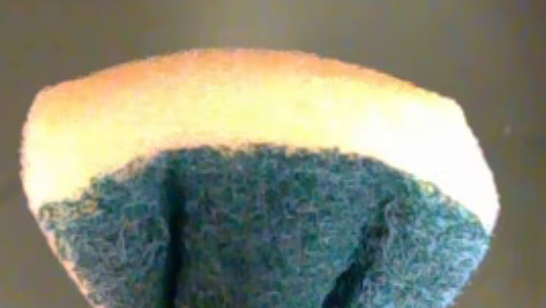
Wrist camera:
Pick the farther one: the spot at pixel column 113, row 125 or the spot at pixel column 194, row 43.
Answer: The spot at pixel column 194, row 43.
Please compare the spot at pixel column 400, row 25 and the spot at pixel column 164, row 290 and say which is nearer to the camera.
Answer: The spot at pixel column 164, row 290.
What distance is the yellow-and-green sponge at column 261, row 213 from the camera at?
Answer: 6.8cm.
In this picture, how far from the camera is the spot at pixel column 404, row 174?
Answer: 6.8cm.
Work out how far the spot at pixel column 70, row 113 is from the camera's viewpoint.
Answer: 7.0cm.
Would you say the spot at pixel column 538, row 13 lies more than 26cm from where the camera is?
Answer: No.
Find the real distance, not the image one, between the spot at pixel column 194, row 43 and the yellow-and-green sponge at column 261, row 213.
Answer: 8.4cm.
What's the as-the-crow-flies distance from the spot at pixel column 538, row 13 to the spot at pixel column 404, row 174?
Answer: 9.5cm.
